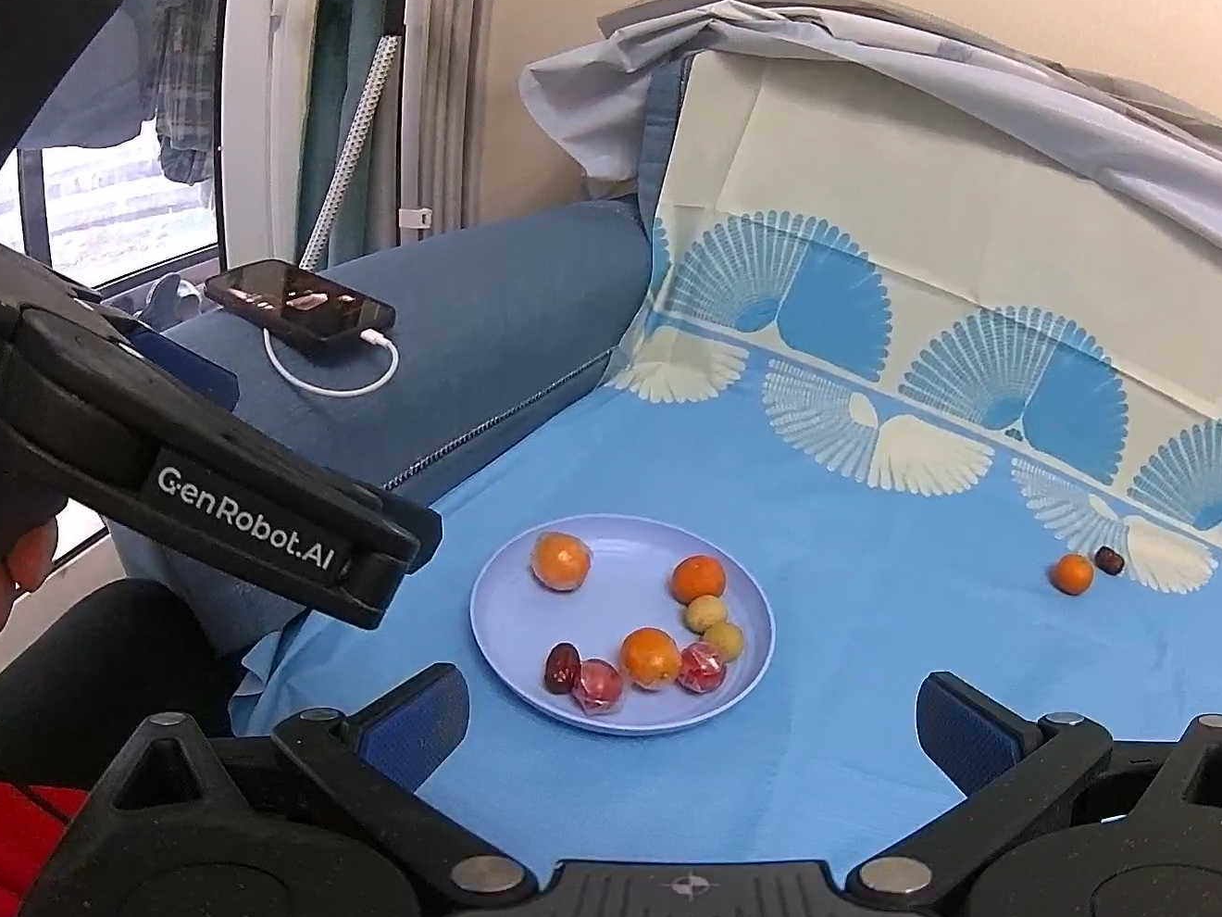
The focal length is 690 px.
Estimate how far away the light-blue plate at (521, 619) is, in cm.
45.5
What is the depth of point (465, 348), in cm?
53.0
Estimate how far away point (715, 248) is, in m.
0.77
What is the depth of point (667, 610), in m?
0.48
